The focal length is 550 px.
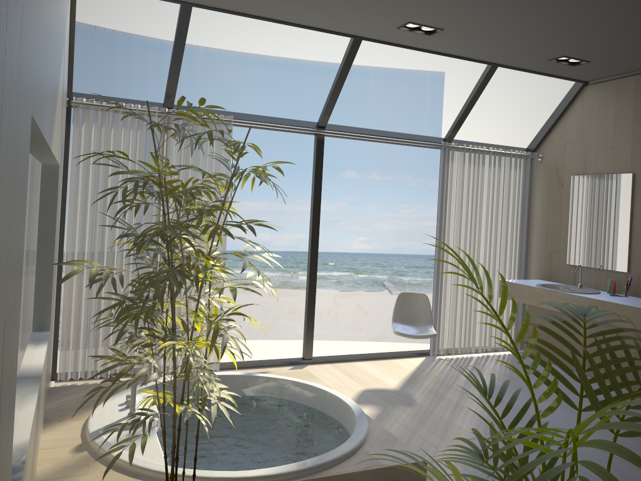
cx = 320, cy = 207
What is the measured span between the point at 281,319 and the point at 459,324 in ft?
34.3

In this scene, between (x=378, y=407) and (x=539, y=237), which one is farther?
(x=539, y=237)

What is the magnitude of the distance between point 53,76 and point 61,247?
7.94 ft

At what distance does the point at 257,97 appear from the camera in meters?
15.2

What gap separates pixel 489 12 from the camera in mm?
3698

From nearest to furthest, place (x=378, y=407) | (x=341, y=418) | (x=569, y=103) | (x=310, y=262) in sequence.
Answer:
(x=341, y=418), (x=378, y=407), (x=310, y=262), (x=569, y=103)

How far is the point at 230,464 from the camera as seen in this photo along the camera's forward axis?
2913mm

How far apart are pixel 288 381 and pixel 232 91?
12.1 metres

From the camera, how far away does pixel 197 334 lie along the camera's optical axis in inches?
174

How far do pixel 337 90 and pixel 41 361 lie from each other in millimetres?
3056

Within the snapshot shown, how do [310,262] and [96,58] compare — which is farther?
[96,58]

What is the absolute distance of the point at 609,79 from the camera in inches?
202

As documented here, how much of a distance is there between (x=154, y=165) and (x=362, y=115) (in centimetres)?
1203

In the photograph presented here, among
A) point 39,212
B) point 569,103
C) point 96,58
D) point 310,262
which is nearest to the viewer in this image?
point 39,212

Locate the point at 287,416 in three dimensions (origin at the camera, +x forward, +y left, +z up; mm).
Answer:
(3632, 215, -1369)

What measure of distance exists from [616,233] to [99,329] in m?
4.42

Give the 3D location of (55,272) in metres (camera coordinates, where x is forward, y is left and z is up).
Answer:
(3.62, 1.73, -0.42)

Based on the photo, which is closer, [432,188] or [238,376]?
[238,376]

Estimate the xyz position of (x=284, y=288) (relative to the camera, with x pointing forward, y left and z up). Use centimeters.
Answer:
(1545, 100, -226)

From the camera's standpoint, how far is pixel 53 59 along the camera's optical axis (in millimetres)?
1964

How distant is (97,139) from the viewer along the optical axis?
411 cm

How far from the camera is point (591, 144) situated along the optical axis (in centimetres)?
528

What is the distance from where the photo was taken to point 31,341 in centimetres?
243
